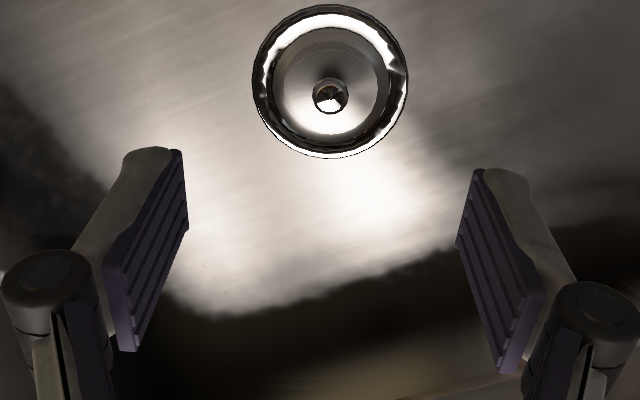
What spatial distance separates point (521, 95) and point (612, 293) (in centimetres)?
24.3

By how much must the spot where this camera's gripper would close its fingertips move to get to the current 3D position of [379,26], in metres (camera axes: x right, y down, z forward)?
(0.032, -0.100, 0.168)

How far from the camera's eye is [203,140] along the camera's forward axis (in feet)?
1.113

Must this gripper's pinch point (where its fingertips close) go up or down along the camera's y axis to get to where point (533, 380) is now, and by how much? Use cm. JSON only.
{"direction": "down", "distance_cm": 2.9}

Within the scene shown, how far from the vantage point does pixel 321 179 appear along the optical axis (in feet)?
1.145

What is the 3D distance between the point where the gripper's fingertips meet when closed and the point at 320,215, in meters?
0.225

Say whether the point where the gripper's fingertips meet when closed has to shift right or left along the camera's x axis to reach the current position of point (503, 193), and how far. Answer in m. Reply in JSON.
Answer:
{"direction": "right", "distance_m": 0.041}

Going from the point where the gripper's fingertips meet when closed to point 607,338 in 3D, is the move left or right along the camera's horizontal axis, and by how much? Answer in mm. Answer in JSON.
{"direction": "right", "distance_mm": 47}

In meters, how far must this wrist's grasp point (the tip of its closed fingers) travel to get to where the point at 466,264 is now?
0.037

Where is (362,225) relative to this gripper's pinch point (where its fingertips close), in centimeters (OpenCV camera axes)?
(2.7, 1.3, 22.7)

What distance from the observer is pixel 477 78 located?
0.318 meters

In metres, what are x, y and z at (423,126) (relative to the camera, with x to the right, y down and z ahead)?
(0.062, -0.044, 0.332)

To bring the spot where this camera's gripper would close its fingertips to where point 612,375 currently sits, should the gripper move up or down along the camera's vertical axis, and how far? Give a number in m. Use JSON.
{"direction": "down", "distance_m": 0.027}

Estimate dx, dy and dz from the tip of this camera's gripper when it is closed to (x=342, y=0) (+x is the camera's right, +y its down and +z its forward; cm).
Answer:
(1.1, -11.3, 16.4)

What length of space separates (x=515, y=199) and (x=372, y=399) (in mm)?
347

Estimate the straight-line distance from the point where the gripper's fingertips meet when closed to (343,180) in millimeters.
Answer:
214

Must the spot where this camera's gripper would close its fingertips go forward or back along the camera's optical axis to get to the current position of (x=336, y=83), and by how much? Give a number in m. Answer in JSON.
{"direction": "forward", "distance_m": 0.159}

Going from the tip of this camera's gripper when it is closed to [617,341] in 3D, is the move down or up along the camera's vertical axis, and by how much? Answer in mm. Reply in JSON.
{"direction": "down", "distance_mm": 19}

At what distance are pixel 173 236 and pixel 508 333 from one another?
7.9 centimetres

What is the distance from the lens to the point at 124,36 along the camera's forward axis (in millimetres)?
312
